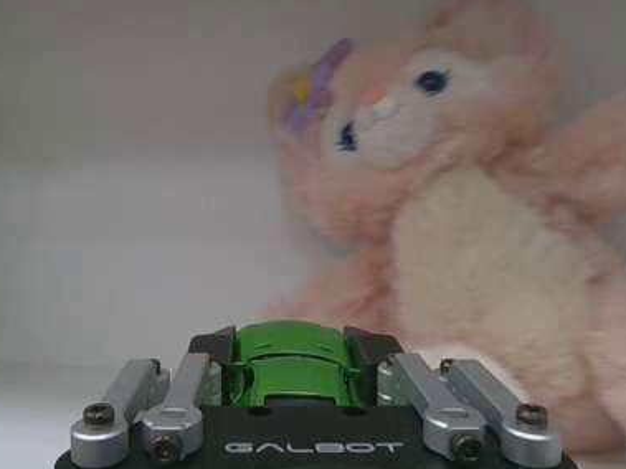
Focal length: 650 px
the spot at pixel (521, 283) distance to camera (inches) ... 12.9
straight-line distance the spot at pixel (415, 96) to the spot at pixel (422, 156) (inches) ... 1.3
distance camera to the spot at pixel (415, 96) (inches) ... 14.0
nearest pick (the spot at pixel (616, 271), the spot at pixel (342, 289)) ... spot at pixel (616, 271)
